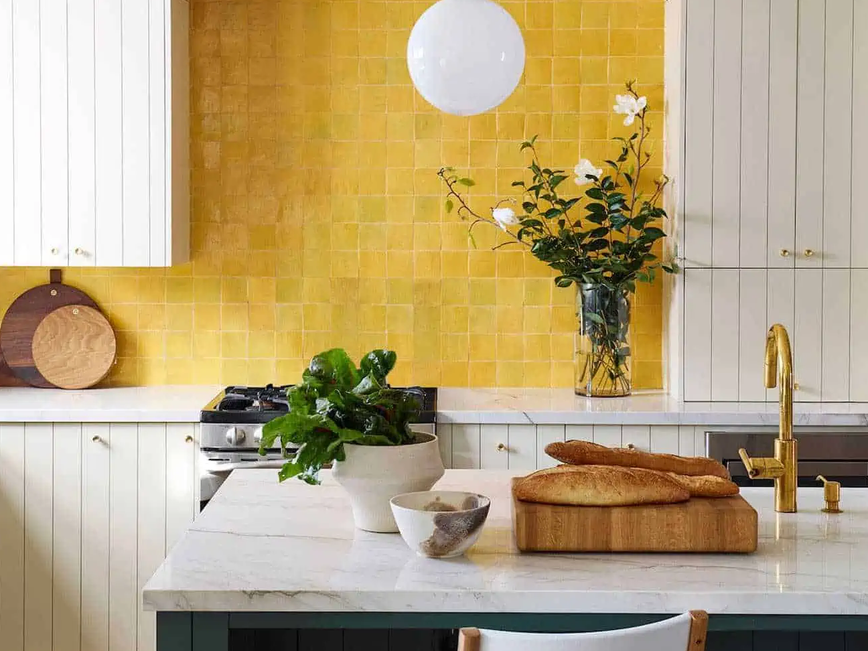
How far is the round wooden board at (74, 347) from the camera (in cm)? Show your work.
Opposite edges: (31, 347), (116, 347)
Real span ≈ 28.6 cm
Span in pixels = 116 - 31 = 85 px
Focal length ≈ 1440 px
Distance = focal length × real span / span in pixels = 1440 × 28.6 / 85 = 484.5 cm
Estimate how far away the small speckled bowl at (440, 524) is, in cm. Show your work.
Opposite edges: (390, 506), (490, 506)
Real span ≈ 15.5 cm
Span in pixels = 490 - 390 = 100 px
Distance = focal length × real span / span in pixels = 1440 × 15.5 / 100 = 223.2 cm
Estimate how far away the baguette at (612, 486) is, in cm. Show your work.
Opposite edges: (512, 484), (686, 486)
Real span ≈ 28.2 cm
Span in pixels = √((686 - 512)² + (486 - 484)²) = 174 px
Distance = focal length × real span / span in pixels = 1440 × 28.2 / 174 = 233.4 cm
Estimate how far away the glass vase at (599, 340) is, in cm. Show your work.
Opposite edges: (603, 285), (603, 397)
Real span ≈ 34.9 cm
Span in pixels = 397 - 285 = 112 px
Distance = focal length × real span / span in pixels = 1440 × 34.9 / 112 = 448.7 cm
